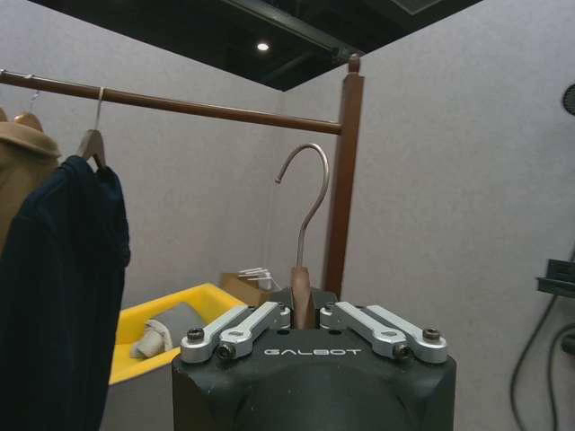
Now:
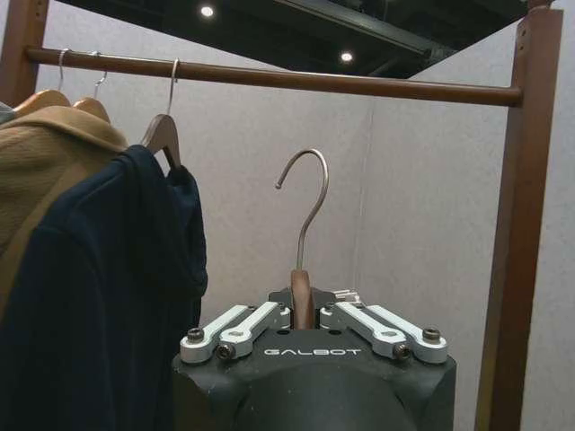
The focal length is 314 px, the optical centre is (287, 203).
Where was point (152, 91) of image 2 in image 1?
hidden
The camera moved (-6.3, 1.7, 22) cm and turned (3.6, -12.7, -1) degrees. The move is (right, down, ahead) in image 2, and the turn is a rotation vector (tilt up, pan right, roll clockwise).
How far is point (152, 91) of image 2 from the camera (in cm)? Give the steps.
Match in image 1: hidden, so can't triangulate
Estimated depth: about 90.1 cm
